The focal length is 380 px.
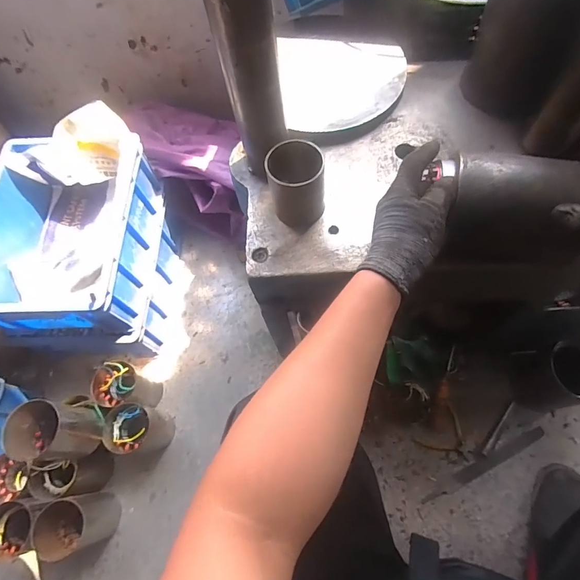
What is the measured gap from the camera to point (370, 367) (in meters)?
0.353

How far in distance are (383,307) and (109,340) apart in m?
0.735

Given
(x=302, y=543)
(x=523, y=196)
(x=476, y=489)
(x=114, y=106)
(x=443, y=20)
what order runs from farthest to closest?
1. (x=114, y=106)
2. (x=476, y=489)
3. (x=443, y=20)
4. (x=523, y=196)
5. (x=302, y=543)

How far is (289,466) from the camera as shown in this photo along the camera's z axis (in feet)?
0.965

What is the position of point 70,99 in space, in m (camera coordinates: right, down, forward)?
(-0.601, -0.525, 1.086)

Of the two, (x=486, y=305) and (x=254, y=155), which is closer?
(x=254, y=155)

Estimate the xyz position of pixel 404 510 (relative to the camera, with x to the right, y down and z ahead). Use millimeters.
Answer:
(230, 440, 737)

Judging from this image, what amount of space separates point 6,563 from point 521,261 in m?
1.052

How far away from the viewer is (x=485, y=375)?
2.631 ft

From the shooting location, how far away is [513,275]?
0.594m

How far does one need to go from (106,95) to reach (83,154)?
1.240 feet

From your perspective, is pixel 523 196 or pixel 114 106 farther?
pixel 114 106

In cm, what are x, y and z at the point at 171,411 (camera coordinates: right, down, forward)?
(-26.4, 27.3, 86.2)

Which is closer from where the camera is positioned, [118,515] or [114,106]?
[118,515]

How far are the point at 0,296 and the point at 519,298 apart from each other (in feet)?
3.255

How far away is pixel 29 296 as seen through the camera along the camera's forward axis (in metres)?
0.789

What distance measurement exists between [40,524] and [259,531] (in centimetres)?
63.0

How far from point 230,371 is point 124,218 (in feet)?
1.301

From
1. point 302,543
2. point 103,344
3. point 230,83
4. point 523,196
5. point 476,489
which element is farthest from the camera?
point 103,344

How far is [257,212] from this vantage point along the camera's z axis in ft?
1.723

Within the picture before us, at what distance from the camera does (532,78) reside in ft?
1.592

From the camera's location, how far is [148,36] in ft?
3.128

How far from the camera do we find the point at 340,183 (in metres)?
0.532
